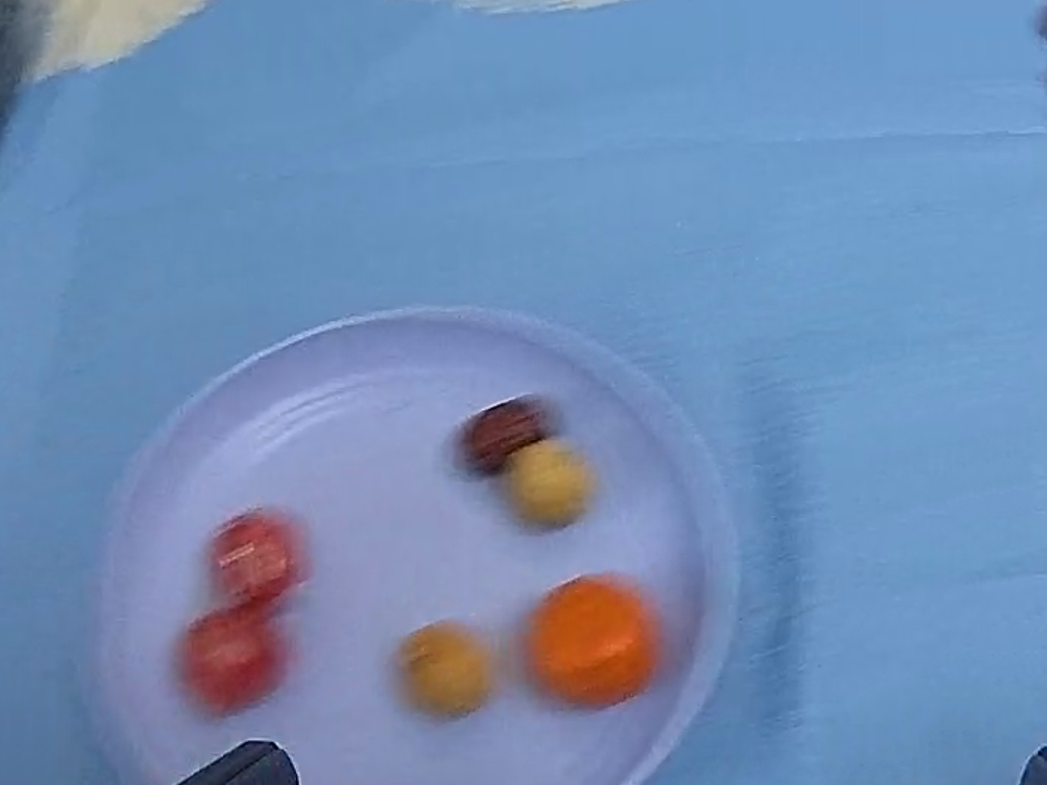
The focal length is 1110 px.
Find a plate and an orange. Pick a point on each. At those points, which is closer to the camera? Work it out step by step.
Plate: at (339, 428), depth ≈ 36.4 cm
Orange: at (595, 631), depth ≈ 30.6 cm
Compare the depths: 30.6 < 36.4
Closer to the camera: orange
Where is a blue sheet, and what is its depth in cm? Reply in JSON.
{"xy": [811, 180], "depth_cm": 44.2}
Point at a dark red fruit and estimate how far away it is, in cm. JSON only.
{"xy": [232, 657], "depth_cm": 30.2}
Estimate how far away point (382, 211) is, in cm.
43.1
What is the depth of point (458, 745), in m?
0.311
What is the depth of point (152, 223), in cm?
42.7
